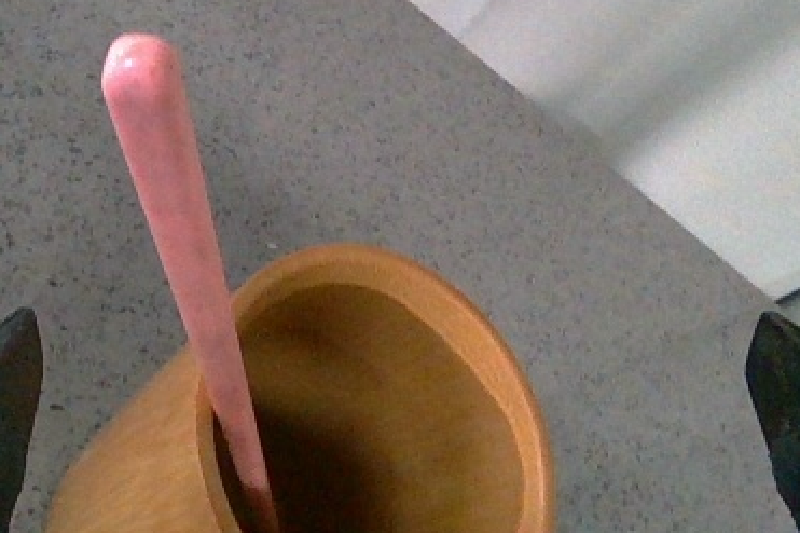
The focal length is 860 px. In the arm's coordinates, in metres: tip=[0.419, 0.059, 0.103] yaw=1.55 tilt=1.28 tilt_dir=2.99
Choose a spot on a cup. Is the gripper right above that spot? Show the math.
Cup: at (397, 411)
Going straight down, the gripper lands at: (189, 509)
Gap right in the picture ≈ 0.059 m
Gap up in the picture ≈ 0.041 m
Picture right, in the arm's axes = (cos(yaw), sin(yaw)) = (cos(1.55), sin(1.55)) = (0.021, 1.000)
Picture up, in the arm's axes = (-sin(yaw), cos(yaw)) = (-1.000, 0.021)
Move = gap right · picture right + gap up · picture up = 0.059 · (0.021, 1.000) + 0.041 · (-1.000, 0.021) = (-0.040, 0.060) m
New position = tip + move = (0.419, 0.059) + (-0.040, 0.060) = (0.379, 0.119) m
Distance to move = √((-0.040)² + 0.060²) = 0.072 m
Lined up (within 0.02 m)? 0.072 ≥ 0.02, so no
